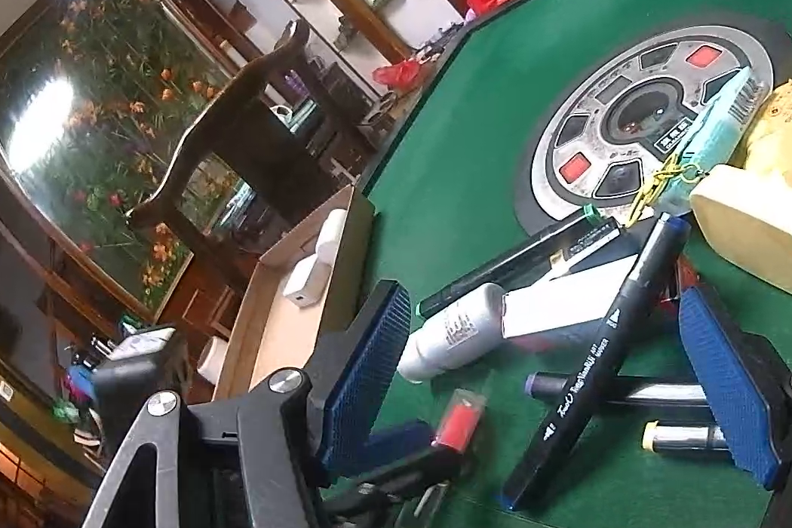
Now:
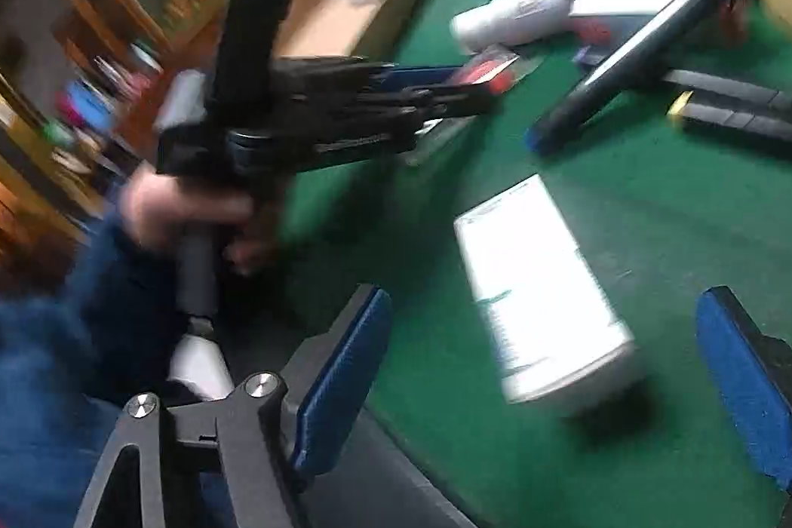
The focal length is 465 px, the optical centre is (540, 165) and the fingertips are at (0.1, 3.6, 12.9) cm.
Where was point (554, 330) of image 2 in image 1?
out of view
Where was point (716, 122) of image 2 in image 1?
[695, 448]
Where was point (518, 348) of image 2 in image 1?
out of view
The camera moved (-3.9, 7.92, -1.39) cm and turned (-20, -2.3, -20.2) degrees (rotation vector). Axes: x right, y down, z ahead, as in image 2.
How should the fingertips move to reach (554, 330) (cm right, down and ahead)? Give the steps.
Same point in image 1: out of view, so can't triangulate
Depth by eye: about 12.4 cm
Right of the camera: about 0.4 cm
Down from the camera: about 4.6 cm
Offset = (right, down, depth) - fingertips = (0.4, 4.6, 12.4) - (0.1, 3.6, 12.9) = (0.3, 1.0, -0.5) cm
Between the fingers? yes
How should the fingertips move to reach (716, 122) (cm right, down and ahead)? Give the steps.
Same point in image 1: (695, 448)
Lens distortion: too large to triangulate
Depth by eye: about 17.7 cm
Right of the camera: about 7.1 cm
Down from the camera: about -1.7 cm
Offset = (right, down, depth) - fingertips = (7.1, -1.7, 17.7) - (0.1, 3.6, 12.9) = (7.0, -5.3, 4.8) cm
Between the fingers? no
